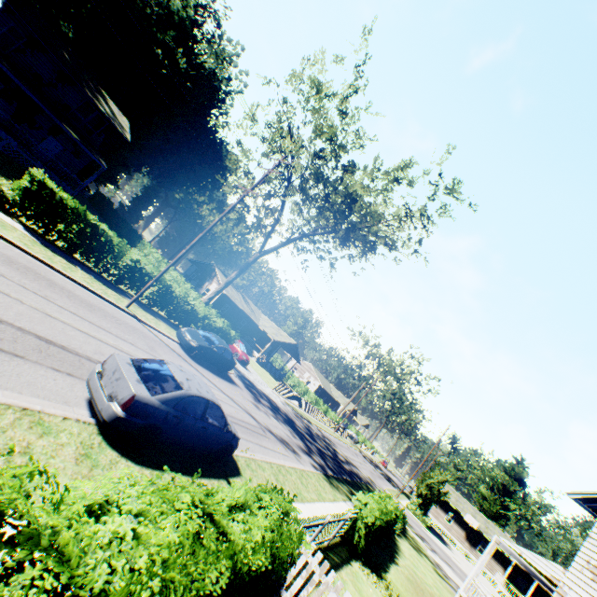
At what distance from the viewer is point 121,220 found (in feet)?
148

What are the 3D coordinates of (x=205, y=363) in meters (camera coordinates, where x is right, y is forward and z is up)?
(-5.92, 19.05, -4.14)

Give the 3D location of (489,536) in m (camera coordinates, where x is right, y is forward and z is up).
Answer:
(27.68, 43.31, -34.58)

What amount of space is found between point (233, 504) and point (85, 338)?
7.72 meters

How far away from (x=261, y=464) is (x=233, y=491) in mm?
7998

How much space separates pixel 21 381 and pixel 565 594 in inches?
756

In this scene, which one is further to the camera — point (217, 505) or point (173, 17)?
point (173, 17)

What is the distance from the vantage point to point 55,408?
19.1 feet

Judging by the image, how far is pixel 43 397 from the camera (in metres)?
5.80

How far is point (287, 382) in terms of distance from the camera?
60.3 meters

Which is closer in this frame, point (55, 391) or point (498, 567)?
point (55, 391)

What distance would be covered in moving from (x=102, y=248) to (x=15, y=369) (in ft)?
39.2

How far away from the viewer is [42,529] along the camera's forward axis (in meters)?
2.05

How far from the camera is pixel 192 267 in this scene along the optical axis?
48.4 meters

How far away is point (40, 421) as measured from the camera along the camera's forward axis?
5117 mm

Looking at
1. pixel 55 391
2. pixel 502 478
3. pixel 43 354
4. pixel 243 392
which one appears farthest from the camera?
pixel 502 478

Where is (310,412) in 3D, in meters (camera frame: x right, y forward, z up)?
(1.69, 43.22, -16.54)

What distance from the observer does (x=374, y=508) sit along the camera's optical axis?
1185 centimetres

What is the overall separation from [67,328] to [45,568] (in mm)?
8281

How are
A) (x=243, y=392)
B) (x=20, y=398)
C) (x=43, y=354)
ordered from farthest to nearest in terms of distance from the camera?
(x=243, y=392) → (x=43, y=354) → (x=20, y=398)

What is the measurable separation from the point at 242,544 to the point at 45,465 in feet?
8.53

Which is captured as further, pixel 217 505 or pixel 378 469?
pixel 378 469

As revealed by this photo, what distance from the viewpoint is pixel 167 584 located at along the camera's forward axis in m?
2.64
